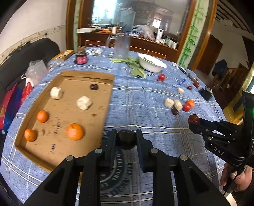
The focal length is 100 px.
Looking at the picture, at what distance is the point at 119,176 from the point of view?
0.149 metres

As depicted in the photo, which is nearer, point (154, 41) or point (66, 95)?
point (66, 95)

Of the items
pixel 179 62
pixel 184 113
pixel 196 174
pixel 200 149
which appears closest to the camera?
pixel 196 174

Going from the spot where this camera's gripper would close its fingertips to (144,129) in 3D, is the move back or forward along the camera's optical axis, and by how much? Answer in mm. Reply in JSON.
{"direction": "forward", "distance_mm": 99}

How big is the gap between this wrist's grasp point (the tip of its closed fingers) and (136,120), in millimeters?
115

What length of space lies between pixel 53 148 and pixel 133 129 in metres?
0.189

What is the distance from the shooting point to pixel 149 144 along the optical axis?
89mm

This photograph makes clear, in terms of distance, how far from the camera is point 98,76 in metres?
0.303

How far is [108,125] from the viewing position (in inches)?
8.71

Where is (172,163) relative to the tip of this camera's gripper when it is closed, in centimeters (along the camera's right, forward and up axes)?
(3.6, -6.9, -1.0)

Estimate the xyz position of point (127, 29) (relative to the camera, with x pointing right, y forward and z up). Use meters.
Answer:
(0.006, 0.895, 0.929)

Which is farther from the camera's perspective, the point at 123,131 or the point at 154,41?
the point at 154,41

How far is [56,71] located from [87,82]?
186mm

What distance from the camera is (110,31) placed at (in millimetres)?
826

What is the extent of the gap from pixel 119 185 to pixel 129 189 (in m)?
0.021

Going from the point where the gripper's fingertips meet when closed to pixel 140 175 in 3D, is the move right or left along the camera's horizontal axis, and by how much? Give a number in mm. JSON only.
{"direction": "right", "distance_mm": 27}

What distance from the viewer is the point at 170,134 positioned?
23.1cm

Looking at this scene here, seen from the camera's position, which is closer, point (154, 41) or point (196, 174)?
point (196, 174)

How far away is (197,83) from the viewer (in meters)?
0.451

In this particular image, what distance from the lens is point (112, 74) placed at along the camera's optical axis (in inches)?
11.71

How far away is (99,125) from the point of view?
21.6 cm

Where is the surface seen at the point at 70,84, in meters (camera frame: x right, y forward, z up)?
(-0.196, 0.292, 0.078)

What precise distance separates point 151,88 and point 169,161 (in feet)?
1.011

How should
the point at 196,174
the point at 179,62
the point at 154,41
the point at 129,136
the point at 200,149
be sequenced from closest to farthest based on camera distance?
1. the point at 196,174
2. the point at 129,136
3. the point at 200,149
4. the point at 154,41
5. the point at 179,62

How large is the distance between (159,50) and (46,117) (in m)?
1.057

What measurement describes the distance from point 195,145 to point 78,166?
0.954ft

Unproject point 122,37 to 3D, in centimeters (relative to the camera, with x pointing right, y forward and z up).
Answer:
(-2.1, 37.6, 32.9)
